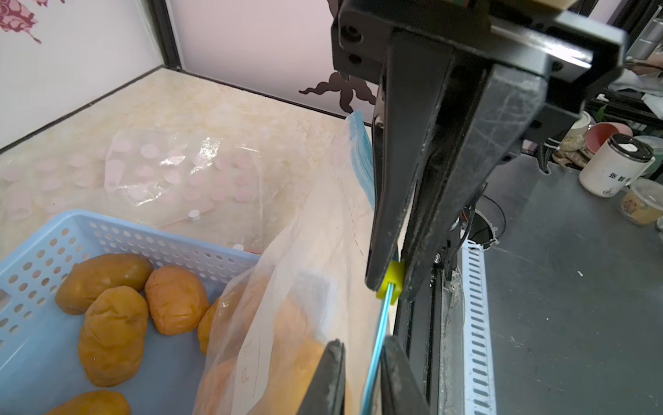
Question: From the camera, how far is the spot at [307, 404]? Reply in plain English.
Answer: Estimated at 0.072 m.

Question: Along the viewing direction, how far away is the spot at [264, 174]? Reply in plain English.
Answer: I'd say 0.574 m.

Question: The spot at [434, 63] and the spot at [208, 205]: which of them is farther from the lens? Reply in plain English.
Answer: The spot at [208, 205] is the farther one.

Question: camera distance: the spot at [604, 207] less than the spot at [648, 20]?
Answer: No

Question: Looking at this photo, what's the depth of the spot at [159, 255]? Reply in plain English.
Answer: Estimated at 0.397 m.

